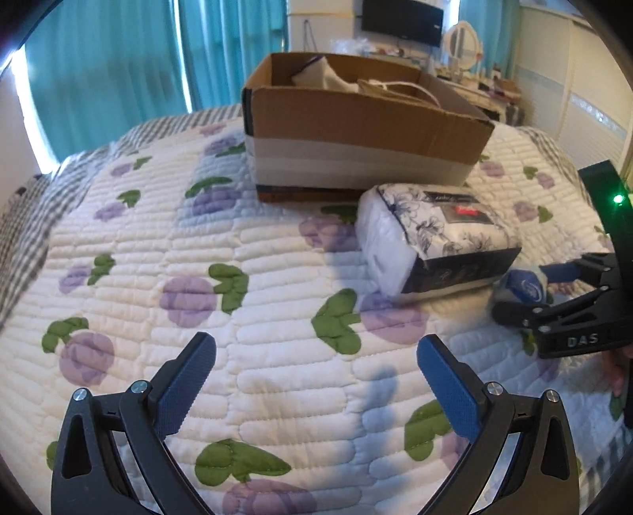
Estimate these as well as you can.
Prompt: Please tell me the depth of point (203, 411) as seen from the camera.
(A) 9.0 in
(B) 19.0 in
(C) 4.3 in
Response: C

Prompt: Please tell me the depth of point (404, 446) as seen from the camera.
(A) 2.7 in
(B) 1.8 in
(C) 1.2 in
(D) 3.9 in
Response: D

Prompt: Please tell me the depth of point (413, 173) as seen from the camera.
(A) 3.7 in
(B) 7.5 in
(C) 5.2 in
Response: B

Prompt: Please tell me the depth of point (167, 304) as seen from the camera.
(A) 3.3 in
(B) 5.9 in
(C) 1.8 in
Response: B

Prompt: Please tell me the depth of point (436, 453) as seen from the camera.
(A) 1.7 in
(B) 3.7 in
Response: B

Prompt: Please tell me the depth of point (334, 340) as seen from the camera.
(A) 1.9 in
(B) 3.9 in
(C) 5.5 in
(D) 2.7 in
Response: C

